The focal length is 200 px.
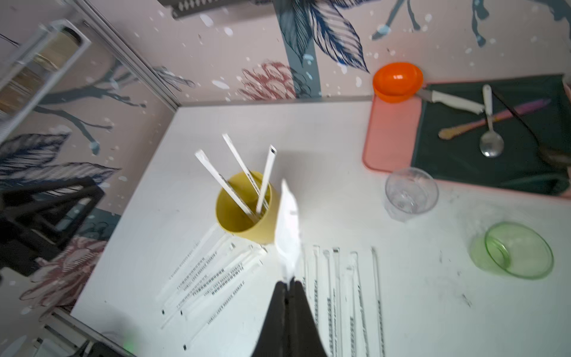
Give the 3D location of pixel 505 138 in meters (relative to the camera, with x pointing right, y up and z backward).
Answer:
(0.461, 0.075, -0.421)

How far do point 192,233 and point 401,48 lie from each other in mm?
706

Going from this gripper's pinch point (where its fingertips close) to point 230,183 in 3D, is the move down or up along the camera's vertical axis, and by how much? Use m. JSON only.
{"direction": "up", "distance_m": 0.037}

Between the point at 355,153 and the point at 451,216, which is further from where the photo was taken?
the point at 355,153

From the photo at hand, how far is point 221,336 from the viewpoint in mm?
427

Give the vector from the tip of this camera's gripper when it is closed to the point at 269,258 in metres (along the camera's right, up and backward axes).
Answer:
(-0.039, -0.128, -0.371)

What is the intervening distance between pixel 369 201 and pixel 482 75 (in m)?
0.411

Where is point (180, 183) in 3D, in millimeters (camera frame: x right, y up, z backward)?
(-344, -22, -649)

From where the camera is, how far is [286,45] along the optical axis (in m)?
0.559

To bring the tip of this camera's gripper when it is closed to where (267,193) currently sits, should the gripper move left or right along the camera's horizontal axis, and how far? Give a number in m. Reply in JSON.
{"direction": "left", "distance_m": 0.039}

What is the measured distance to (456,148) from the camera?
1.451 feet

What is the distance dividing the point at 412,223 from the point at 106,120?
92.9 centimetres

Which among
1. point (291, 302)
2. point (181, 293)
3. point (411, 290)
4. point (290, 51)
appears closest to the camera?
point (291, 302)

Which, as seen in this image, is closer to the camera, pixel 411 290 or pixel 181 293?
pixel 411 290

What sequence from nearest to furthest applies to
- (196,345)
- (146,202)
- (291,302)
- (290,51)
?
(291,302) → (196,345) → (290,51) → (146,202)

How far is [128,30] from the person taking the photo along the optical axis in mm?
631

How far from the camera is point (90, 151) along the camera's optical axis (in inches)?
24.88

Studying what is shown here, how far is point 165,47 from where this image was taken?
0.654 m

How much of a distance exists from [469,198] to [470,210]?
0.079 ft

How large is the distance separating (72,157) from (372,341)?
34.93 inches

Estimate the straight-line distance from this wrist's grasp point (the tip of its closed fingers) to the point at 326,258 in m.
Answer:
0.365

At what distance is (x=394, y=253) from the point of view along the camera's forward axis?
40.0 centimetres

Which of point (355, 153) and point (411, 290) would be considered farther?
point (355, 153)

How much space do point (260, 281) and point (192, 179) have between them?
372mm

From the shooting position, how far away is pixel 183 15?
386 mm

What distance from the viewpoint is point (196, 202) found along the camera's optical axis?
23.50 inches

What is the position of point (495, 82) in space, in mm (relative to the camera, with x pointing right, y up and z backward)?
(496, 208, -474)
